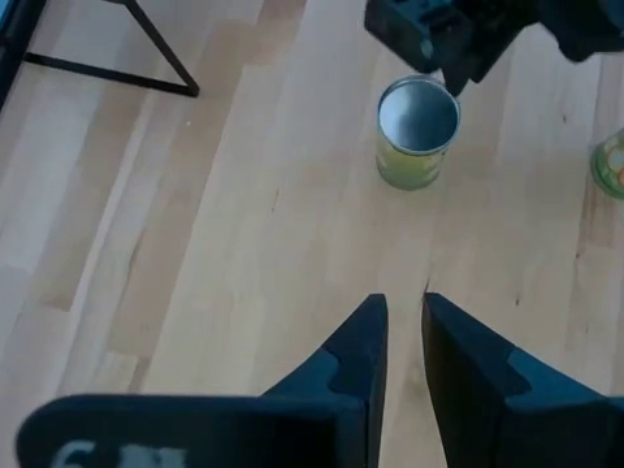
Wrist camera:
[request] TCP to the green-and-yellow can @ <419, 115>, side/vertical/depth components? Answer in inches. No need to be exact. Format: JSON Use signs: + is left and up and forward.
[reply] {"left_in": -1, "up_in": 1, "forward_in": 10}
